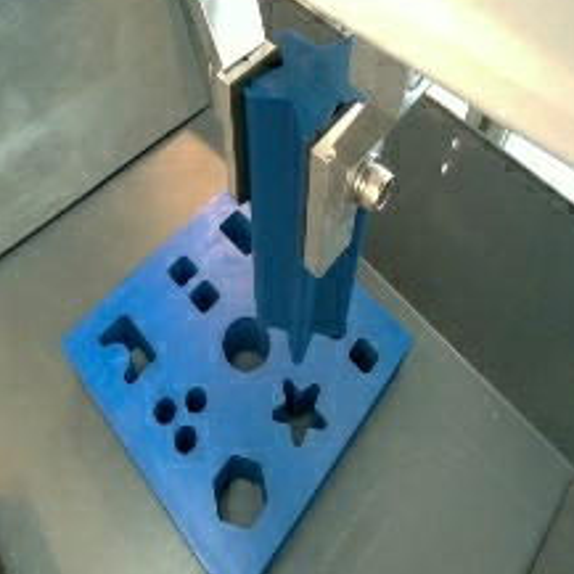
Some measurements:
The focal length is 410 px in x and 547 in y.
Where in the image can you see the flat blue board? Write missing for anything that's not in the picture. 334,464
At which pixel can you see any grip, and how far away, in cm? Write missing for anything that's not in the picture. 292,125, 12.3 centimeters
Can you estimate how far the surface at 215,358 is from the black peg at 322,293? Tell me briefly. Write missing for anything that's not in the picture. missing
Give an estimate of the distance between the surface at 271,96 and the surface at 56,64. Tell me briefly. Close to 46.8 centimeters.
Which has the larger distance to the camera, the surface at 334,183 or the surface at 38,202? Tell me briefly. The surface at 38,202, I'd say.
